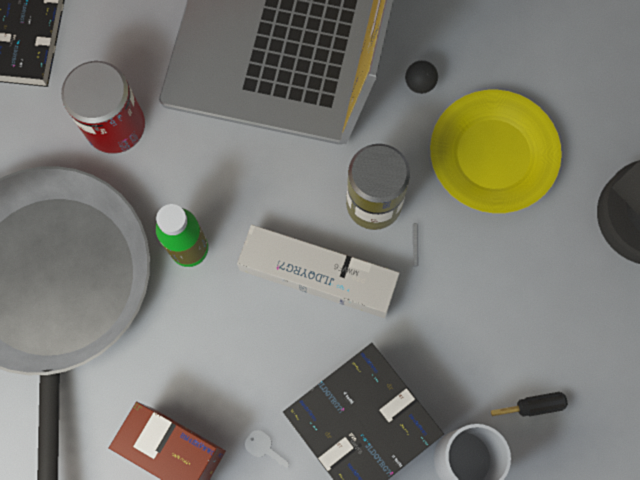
Operator: Is the gap between the camera and the screwdriver seen at (536, 405) smaller than 75 inches? Write 1 for yes and 0 for no.
Robot: 1
Operator: What's the distance to the ball seen at (421, 77) from the camera position, in inches? Digits only.
Robot: 44.5
Operator: What is the true 3D distance from the ball seen at (421, 77) to the spot at pixel (254, 53), in inches? Digits only.
Robot: 8.1
Operator: Check whether the box seen at (165, 446) lies at a greater depth than the spot at pixel (282, 125). Write 1 for yes and 0 for no.
Robot: 0
Operator: Could you check if the can seen at (377, 186) is closer to the camera than 68 inches? Write 1 for yes and 0 for no.
Robot: 1
Operator: Is the spot at pixel (107, 101) less than 80 inches from the camera? Write 1 for yes and 0 for no.
Robot: 1
Operator: If I drew a straight line from the can seen at (377, 186) to the box seen at (165, 446), how long would it be, in inches? Digits only.
Robot: 13.6
